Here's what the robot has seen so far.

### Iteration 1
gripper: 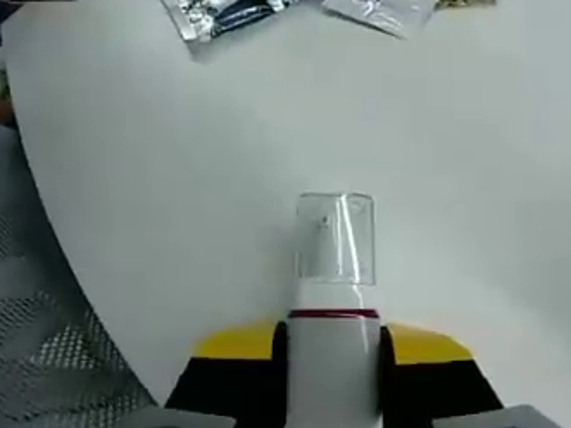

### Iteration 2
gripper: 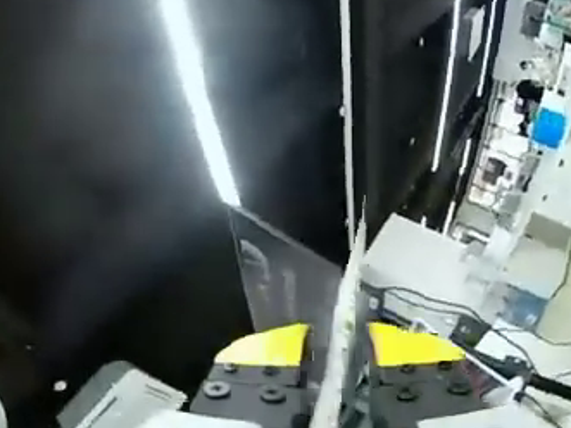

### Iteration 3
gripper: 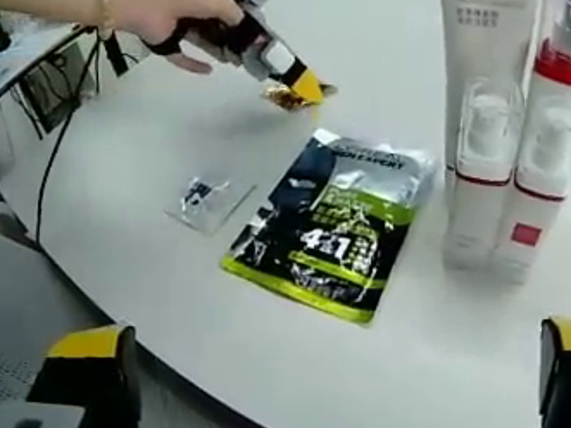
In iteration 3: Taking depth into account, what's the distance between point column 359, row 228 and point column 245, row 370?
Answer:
0.121 m.
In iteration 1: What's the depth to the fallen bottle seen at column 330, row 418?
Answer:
0.091 m.
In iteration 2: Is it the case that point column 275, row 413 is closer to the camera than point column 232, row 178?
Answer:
Yep.
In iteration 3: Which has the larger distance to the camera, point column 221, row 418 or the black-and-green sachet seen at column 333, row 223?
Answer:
The black-and-green sachet seen at column 333, row 223.
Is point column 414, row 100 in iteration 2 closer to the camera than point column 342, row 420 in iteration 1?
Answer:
Nope.
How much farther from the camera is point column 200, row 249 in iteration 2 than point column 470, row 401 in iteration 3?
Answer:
2.461 m.
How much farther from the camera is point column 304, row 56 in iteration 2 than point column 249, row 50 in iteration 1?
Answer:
2.307 m.
